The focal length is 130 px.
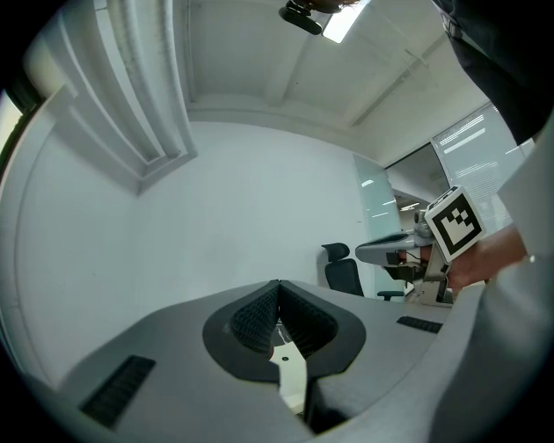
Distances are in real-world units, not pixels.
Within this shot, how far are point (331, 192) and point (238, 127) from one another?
1381 mm

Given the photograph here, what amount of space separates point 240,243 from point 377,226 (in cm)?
186.6

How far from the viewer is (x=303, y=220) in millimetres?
1340

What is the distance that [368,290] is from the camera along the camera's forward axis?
4.632ft

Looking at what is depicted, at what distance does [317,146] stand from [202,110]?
1.759 m

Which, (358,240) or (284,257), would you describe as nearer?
(284,257)

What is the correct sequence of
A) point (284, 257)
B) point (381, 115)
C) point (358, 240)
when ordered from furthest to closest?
1. point (381, 115)
2. point (358, 240)
3. point (284, 257)

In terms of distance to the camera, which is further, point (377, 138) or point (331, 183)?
point (377, 138)

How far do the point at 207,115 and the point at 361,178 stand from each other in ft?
8.046

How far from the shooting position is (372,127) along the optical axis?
6.716ft

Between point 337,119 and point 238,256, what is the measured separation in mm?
3051

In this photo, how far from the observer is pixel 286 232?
49.57 inches

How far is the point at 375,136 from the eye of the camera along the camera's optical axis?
2.046 m

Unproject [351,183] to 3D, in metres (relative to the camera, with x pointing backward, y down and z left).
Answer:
(-1.684, -0.539, -1.049)

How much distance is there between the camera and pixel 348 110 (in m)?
2.025

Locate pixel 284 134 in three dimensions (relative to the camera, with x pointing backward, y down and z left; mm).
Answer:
(-1529, -1137, -93)

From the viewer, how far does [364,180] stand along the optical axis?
1.766 meters

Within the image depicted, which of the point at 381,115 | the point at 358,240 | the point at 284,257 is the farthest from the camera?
the point at 381,115

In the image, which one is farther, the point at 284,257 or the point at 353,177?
the point at 353,177

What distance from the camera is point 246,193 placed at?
1.225 m

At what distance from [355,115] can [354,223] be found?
238.2 cm

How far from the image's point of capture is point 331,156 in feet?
5.525

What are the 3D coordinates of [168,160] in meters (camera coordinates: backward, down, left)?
(-1.062, -0.615, 1.110)
